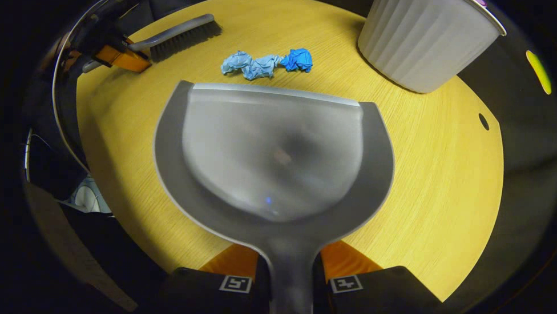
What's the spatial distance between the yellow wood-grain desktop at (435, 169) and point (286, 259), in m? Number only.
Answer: 0.251
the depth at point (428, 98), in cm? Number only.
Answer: 24.3
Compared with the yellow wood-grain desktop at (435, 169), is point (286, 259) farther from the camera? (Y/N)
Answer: N.
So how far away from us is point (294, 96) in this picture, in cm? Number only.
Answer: 17.9
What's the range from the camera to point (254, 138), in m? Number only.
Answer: 0.174
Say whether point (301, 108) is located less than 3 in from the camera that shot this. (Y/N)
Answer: N.
